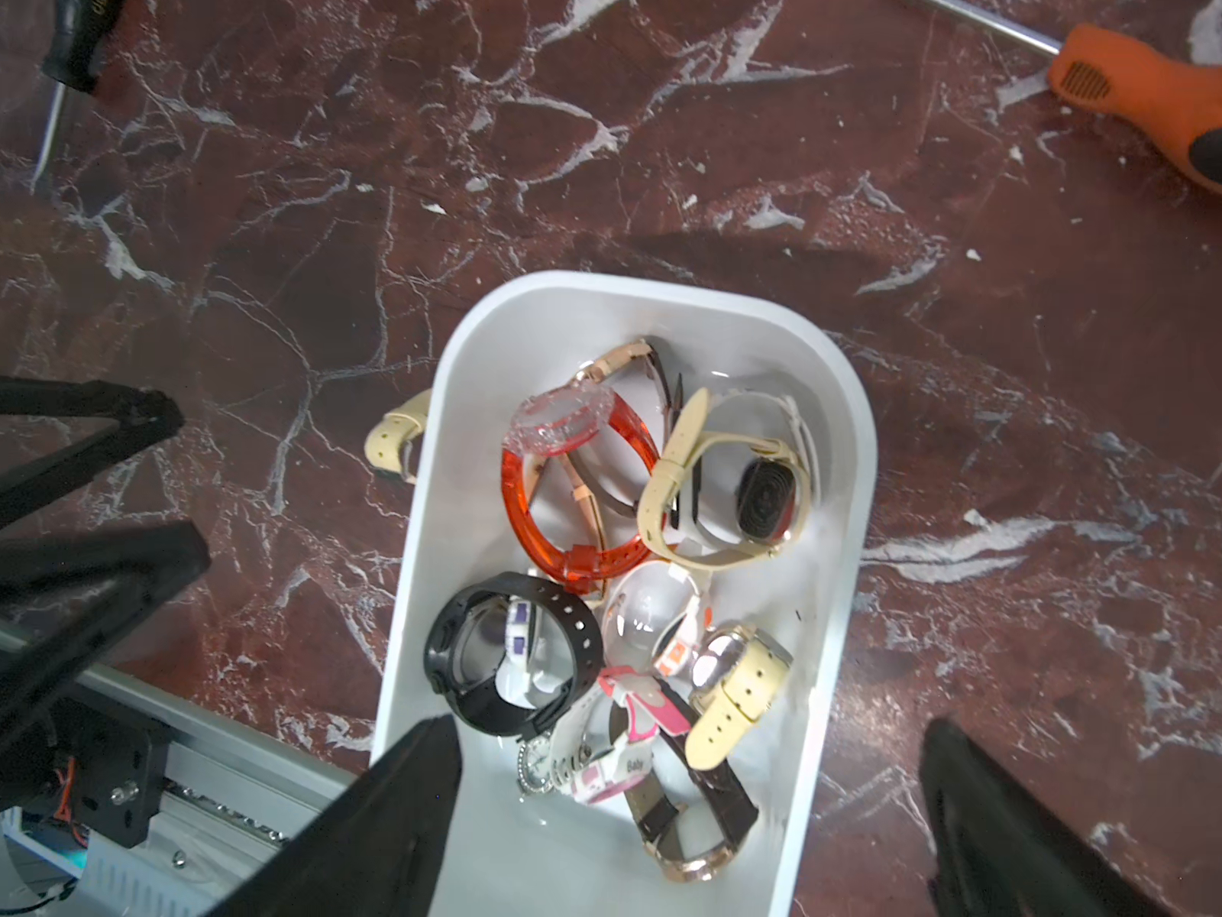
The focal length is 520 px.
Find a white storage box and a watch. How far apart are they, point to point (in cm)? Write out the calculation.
White storage box: at (542, 854), depth ≈ 22.9 cm
Watch: at (471, 695), depth ≈ 22.7 cm
Offset in the image plane ≈ 7.4 cm
Depth offset = 22.9 - 22.7 = 0.2 cm
Distance = sqrt(offset in the image plane^2 + depth offset^2) = sqrt(7.4^2 + 0.2^2) = 7.4 cm
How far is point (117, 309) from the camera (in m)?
0.341
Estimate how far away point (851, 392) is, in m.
0.161
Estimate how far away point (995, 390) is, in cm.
20.9
